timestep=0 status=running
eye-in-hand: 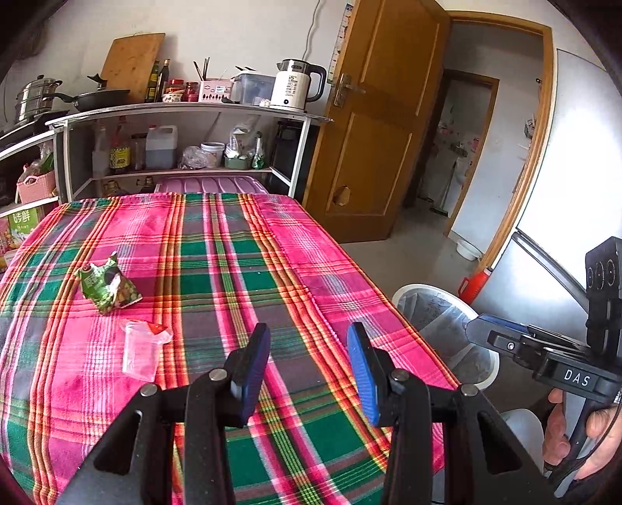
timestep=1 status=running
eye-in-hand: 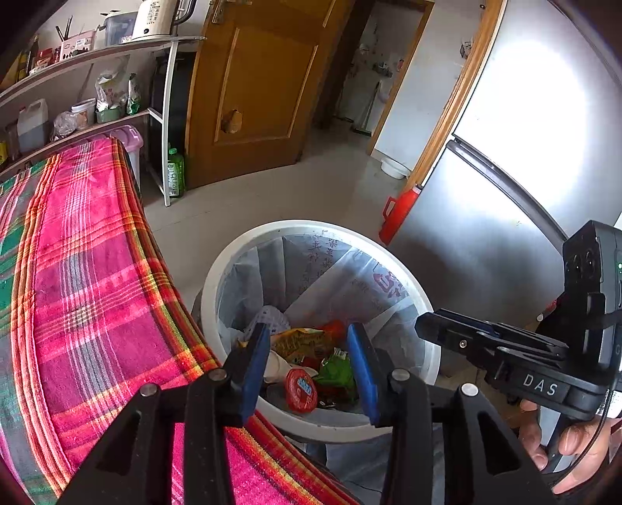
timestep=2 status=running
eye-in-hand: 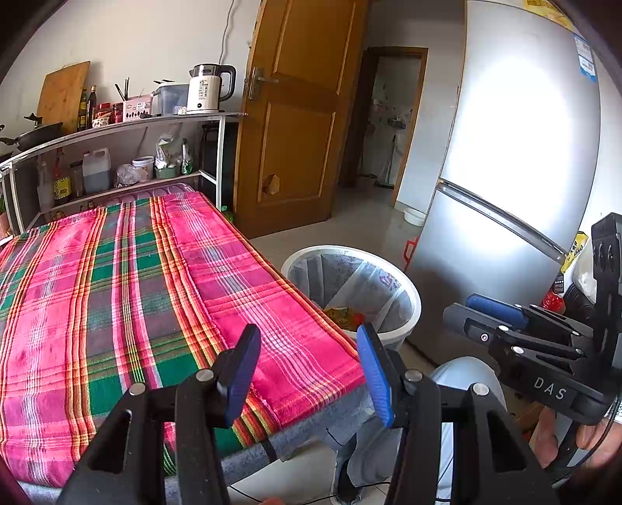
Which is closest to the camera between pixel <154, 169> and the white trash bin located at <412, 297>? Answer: white trash bin located at <412, 297>
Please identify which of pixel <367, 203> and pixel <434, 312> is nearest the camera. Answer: pixel <434, 312>
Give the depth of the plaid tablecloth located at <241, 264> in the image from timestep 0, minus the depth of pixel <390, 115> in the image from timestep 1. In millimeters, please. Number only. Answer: -1580
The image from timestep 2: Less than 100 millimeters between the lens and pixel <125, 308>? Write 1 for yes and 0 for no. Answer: 0
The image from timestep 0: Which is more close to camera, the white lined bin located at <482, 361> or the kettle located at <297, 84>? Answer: white lined bin
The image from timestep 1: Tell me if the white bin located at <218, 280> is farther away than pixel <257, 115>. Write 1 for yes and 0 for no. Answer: 0
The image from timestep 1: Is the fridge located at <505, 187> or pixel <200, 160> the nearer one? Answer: fridge located at <505, 187>
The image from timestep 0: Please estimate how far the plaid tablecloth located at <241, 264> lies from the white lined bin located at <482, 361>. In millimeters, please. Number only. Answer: 449
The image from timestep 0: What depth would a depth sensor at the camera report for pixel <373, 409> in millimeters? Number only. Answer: 67
